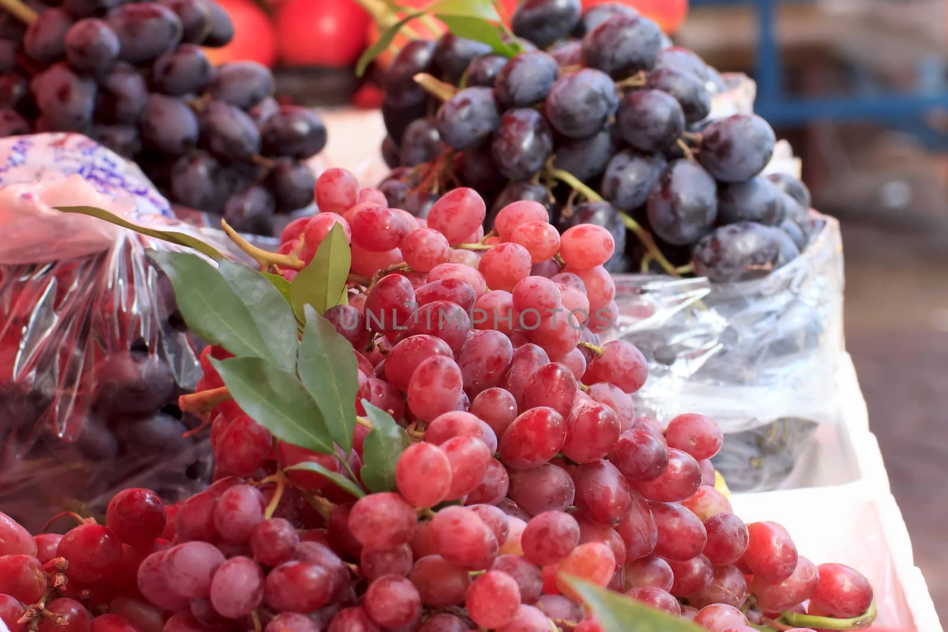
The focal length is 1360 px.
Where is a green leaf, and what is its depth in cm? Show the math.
Pixel: (146, 230)
Endpoints: (57, 206), (226, 257)
Span in pixels = sqrt((226 - 57)^2 + (257 - 206)^2) = 177 px
Physical span: about 5.7 cm
Distance from the camera = focal length * physical span / span in pixels = 1360 * 5.7 / 177 = 43.8 cm
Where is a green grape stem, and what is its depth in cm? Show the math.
Pixel: (830, 621)
Endpoints: (782, 621), (875, 619)
Span in pixels = sqrt((875 - 782)^2 + (621 - 619)^2) = 93 px
Physical span: about 3.3 cm
Distance from the camera = focal length * physical span / span in pixels = 1360 * 3.3 / 93 = 48.3 cm
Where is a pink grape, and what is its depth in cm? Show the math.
Pixel: (638, 529)
Endpoints: (636, 491), (638, 558)
Span in pixels = sqrt((638 - 636)^2 + (558 - 491)^2) = 67 px
Physical span: about 2.1 cm
Distance from the camera = focal length * physical span / span in pixels = 1360 * 2.1 / 67 = 42.6 cm
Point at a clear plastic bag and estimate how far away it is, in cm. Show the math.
Pixel: (744, 354)
Endpoints: (614, 335), (843, 348)
Span in pixels = sqrt((843 - 614)^2 + (348 - 335)^2) = 229 px
Physical span: about 10.6 cm
Distance from the camera = focal length * physical span / span in pixels = 1360 * 10.6 / 229 = 63.0 cm
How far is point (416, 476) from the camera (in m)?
0.39
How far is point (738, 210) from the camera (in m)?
0.62
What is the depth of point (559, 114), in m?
0.61
